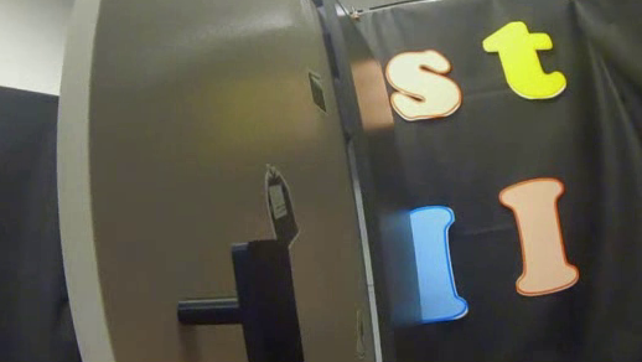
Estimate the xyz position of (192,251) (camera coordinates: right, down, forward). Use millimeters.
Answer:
(-46, 28, 134)

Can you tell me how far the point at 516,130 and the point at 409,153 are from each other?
273 millimetres

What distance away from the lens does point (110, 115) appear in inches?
4.36

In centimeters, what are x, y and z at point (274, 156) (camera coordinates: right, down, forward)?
(-2.8, -1.7, 23.4)

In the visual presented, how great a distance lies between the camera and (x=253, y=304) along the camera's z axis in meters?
0.104

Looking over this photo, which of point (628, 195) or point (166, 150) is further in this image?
point (628, 195)

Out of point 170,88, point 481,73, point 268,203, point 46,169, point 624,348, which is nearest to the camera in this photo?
point 170,88

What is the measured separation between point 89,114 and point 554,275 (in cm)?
92.2

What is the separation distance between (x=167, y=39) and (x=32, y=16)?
2281mm

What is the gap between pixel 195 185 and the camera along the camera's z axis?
0.487 ft

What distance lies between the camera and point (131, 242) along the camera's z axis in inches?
4.18

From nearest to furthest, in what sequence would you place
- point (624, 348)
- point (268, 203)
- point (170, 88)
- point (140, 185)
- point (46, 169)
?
point (140, 185) < point (170, 88) < point (268, 203) < point (624, 348) < point (46, 169)

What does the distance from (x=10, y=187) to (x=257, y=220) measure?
1.500 meters

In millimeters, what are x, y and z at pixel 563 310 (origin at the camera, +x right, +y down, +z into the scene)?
(564, 308, 729)

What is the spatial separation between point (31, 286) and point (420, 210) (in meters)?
1.257

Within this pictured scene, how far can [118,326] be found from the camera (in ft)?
0.297

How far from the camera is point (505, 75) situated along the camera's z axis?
0.895 meters

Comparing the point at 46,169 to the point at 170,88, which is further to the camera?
the point at 46,169

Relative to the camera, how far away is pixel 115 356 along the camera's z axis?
0.086 meters

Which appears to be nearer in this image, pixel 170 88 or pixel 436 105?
pixel 170 88

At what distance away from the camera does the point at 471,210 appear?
841mm

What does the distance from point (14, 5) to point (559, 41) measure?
2.415 metres

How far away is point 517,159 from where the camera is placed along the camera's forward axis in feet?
2.756
